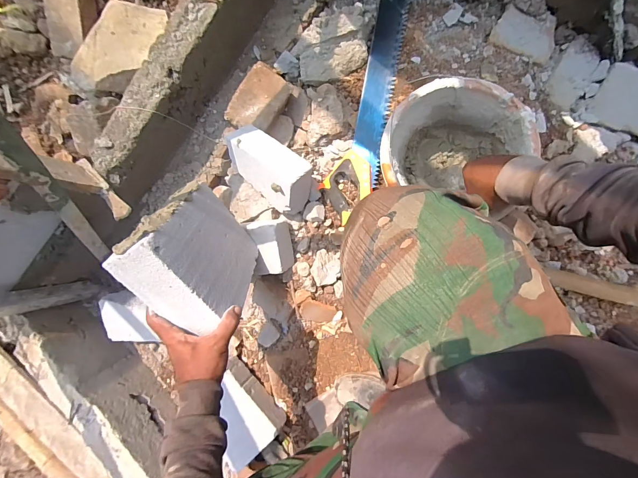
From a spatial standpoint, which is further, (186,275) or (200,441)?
(186,275)

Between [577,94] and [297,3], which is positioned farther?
[297,3]

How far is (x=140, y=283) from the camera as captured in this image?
0.44m

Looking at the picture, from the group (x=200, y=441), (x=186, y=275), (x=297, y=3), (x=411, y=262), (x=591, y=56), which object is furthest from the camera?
(x=297, y=3)

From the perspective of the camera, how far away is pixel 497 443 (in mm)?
206

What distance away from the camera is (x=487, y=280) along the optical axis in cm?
26.2

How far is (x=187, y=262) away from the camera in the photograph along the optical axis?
476 millimetres

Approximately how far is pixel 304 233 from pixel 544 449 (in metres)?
0.63

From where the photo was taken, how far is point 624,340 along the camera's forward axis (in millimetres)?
252

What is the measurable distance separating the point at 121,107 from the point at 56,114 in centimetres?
37.0

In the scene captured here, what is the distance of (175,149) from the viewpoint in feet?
2.64

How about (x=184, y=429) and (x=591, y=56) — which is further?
(x=591, y=56)

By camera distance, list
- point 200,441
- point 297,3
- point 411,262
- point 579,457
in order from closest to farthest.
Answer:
point 579,457, point 411,262, point 200,441, point 297,3

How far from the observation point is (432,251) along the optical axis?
0.827 ft

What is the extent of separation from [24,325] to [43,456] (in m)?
0.59

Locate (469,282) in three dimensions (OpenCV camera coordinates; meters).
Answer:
(0.125, 0.036, 0.257)

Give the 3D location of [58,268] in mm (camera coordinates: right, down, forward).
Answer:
(-601, 68, 732)

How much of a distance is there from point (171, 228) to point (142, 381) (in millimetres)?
543

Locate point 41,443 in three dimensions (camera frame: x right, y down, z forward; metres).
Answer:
(-0.839, 0.618, 0.969)

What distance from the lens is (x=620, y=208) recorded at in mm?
295

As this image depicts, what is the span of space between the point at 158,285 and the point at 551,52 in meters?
0.89

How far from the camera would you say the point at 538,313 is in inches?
11.16

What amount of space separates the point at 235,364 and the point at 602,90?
3.283 feet
